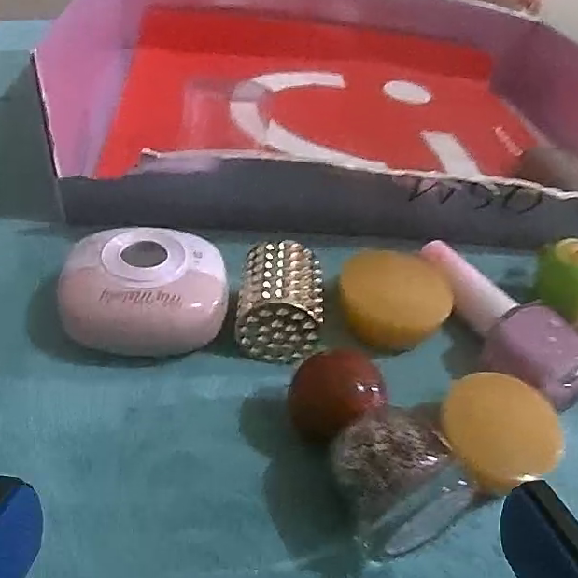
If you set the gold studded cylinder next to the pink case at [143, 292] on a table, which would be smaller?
gold studded cylinder
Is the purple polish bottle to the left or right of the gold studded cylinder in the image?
right
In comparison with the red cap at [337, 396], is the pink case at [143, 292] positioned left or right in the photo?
left
